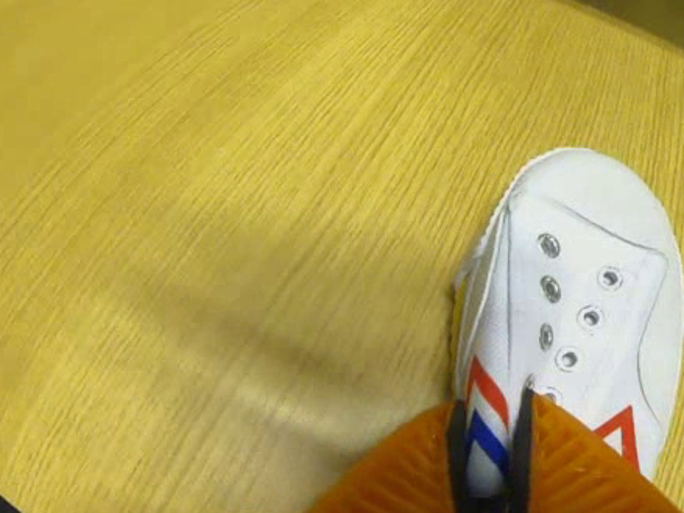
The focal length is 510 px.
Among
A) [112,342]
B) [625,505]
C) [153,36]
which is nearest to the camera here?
[625,505]

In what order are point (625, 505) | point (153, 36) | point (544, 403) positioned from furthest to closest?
point (153, 36) > point (544, 403) > point (625, 505)

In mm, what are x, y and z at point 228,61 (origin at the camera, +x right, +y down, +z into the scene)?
(-65, -110, 243)

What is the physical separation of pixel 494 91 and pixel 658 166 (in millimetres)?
91

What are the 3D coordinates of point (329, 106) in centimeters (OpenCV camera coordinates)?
(-0.8, -7.7, 22.6)

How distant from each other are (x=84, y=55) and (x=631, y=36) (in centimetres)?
33.7

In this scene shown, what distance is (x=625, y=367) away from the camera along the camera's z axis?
141 mm

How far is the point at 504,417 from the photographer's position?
0.128m

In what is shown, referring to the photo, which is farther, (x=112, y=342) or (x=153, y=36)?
(x=153, y=36)

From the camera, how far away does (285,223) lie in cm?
20.2

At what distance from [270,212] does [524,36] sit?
7.00 inches

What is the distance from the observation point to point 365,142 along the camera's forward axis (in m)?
0.217

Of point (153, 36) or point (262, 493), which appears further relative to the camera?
point (153, 36)

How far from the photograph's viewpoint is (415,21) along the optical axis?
251 mm

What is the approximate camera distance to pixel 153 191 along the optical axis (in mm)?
213

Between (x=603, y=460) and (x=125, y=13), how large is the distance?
350 mm

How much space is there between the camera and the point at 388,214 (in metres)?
0.201

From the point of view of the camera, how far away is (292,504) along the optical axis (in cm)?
15.7

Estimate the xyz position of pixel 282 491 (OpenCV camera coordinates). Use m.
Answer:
(-0.026, 0.092, 0.159)

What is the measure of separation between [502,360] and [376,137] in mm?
127

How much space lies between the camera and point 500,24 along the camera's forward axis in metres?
0.249

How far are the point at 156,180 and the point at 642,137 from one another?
9.11 inches
